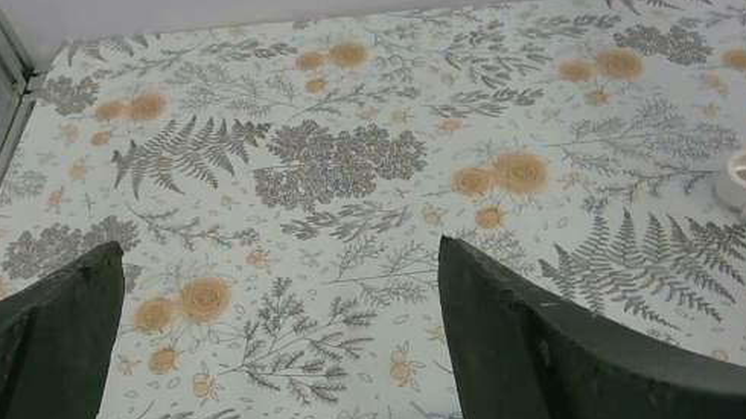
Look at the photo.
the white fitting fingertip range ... 44.2 cm
